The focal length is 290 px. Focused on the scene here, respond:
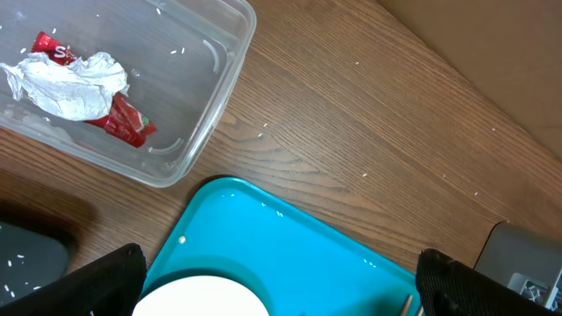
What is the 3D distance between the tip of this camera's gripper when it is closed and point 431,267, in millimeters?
48

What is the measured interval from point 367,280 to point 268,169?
0.223 meters

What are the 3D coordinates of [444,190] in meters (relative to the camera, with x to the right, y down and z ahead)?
(0.260, 0.050, 0.454)

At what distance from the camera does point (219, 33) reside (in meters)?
0.348

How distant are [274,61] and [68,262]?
33.5 cm

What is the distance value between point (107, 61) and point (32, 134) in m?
0.103

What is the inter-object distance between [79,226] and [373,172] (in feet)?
1.247

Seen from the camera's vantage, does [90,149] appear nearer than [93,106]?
No

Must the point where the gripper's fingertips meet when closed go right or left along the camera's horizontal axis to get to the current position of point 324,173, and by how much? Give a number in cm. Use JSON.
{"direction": "right", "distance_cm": 5.9}

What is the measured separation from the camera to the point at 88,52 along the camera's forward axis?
31.2 centimetres

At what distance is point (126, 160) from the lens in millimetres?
325

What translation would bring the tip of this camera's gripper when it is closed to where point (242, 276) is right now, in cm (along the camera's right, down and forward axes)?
(-5.0, 11.7, 27.2)

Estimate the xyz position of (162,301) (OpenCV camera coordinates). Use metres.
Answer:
(-0.140, 0.166, 0.330)

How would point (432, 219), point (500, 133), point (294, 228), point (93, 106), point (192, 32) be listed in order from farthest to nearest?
point (500, 133) → point (432, 219) → point (294, 228) → point (192, 32) → point (93, 106)

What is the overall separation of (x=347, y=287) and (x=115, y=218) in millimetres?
321

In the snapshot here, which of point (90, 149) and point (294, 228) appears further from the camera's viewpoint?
point (294, 228)

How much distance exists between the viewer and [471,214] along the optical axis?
1.548ft

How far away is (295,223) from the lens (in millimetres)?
384

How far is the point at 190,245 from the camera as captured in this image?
0.348 meters

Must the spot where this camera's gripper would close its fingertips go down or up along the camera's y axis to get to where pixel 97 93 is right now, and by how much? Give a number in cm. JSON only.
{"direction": "up", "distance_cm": 9.8}

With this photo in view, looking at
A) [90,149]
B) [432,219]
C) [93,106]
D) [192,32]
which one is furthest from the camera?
[432,219]

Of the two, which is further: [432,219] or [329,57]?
[432,219]

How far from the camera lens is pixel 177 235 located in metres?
0.339

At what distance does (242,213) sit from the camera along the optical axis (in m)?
0.364

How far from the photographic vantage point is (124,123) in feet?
0.974

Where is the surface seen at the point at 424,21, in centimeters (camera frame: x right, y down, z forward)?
(20.0, -19.3, 39.7)

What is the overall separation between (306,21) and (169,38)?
0.178 metres
